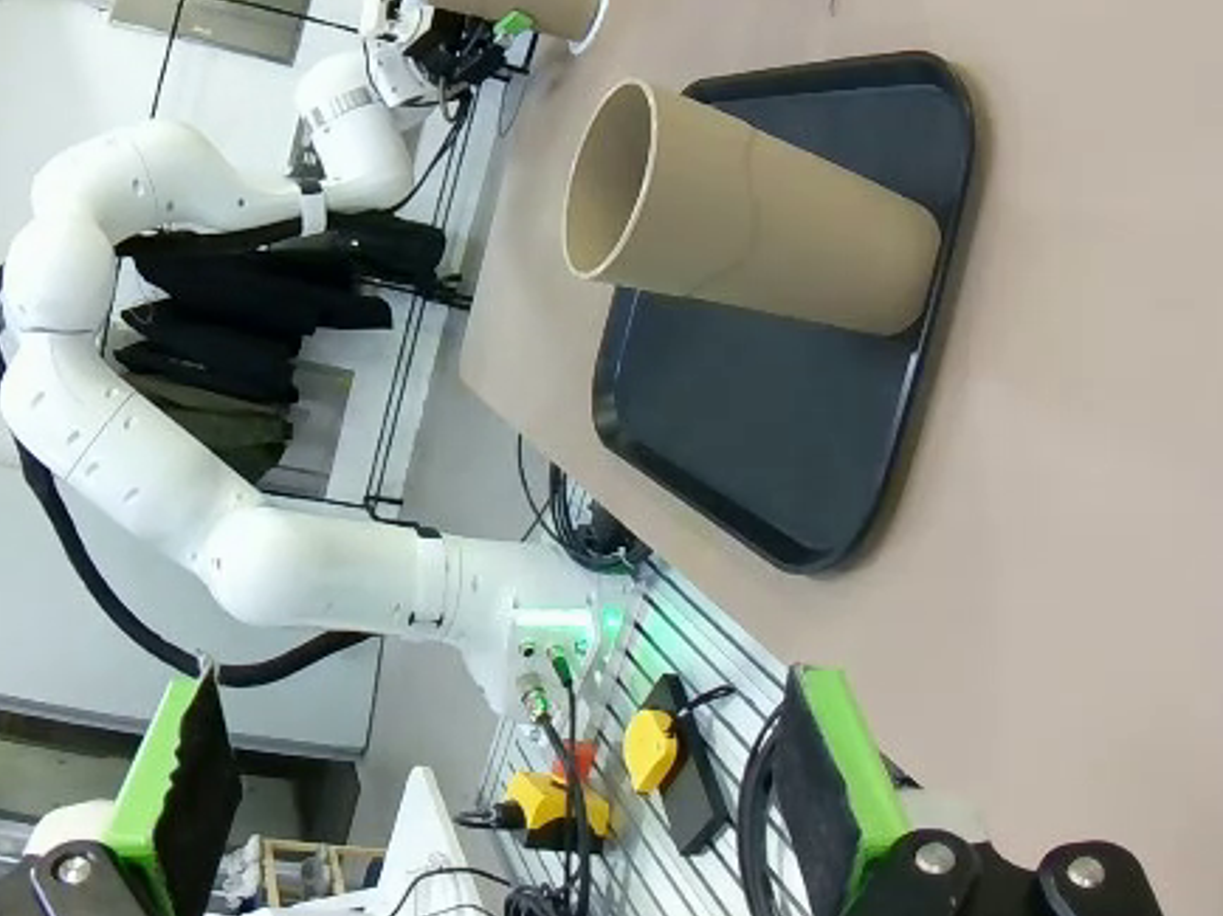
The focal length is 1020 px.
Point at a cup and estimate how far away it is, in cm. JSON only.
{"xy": [688, 201], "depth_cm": 38.1}
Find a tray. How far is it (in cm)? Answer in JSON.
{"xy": [770, 421], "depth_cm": 54.9}
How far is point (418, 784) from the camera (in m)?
1.251
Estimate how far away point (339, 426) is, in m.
4.379
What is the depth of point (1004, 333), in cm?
39.0
